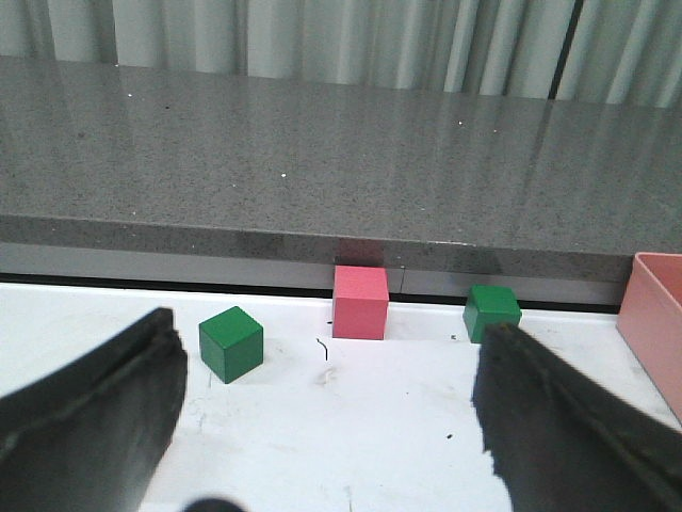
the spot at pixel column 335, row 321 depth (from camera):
59cm
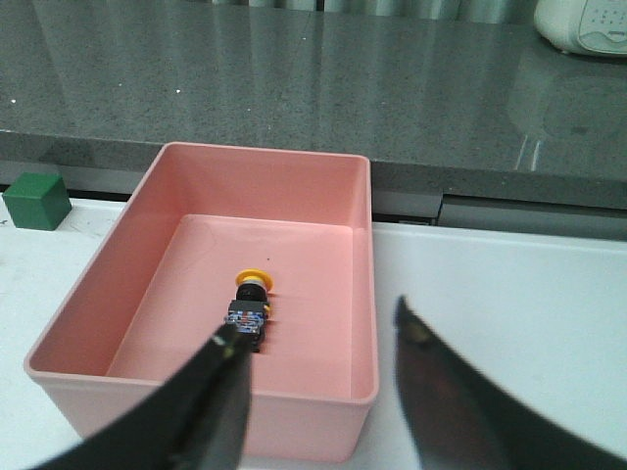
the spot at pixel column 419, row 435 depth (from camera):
10cm
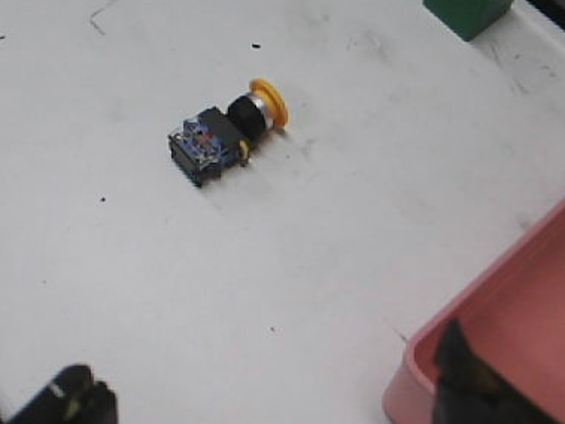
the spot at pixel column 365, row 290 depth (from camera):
46cm
